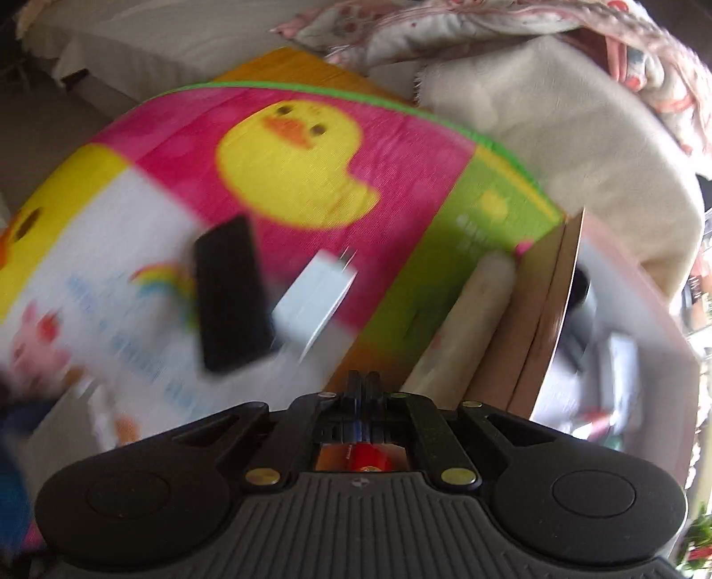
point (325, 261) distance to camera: 0.162 meters.
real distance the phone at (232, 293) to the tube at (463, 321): 0.121 meters.
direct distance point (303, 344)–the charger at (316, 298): 0.023 meters.
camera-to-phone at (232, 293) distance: 0.158 meters.
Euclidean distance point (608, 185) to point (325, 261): 0.277 meters.
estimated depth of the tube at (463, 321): 0.171 meters.
